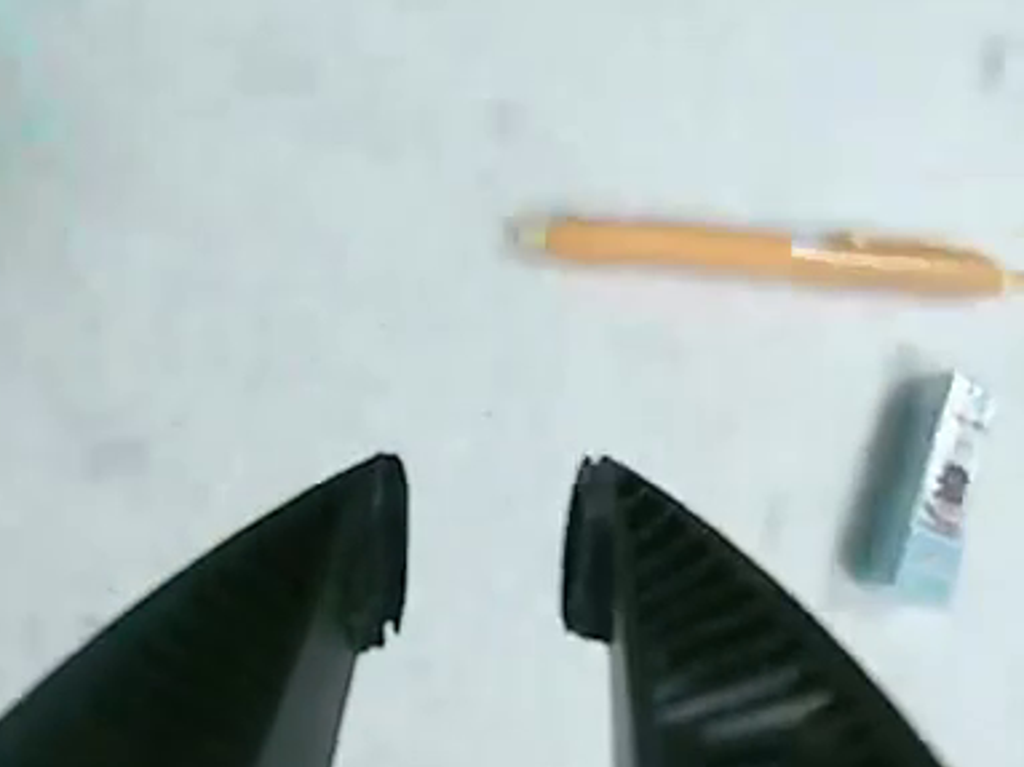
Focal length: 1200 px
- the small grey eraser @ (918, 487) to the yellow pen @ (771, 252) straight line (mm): 75
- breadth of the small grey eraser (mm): 29
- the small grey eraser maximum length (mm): 66
